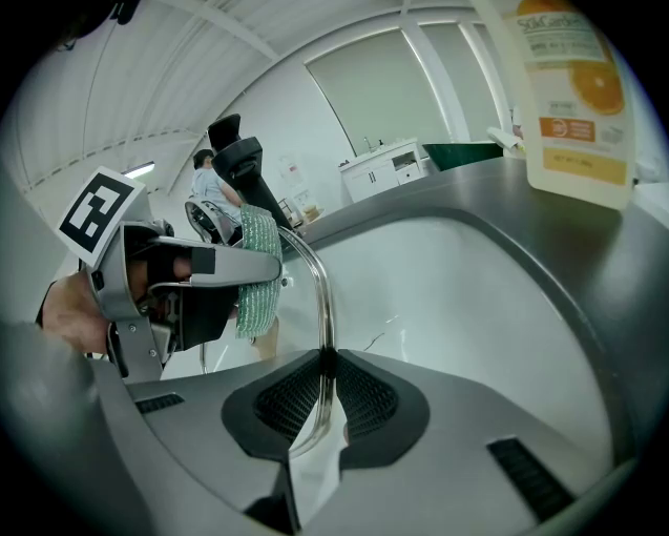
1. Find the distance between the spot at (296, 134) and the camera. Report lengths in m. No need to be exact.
1.88 m.
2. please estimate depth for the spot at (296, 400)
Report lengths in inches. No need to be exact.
3 in.
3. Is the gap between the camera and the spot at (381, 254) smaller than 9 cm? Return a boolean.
False
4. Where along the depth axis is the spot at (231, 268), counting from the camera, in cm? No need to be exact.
10 cm.
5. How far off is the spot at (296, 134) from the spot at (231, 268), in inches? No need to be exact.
106 in.
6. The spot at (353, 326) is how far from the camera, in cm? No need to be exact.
21 cm.
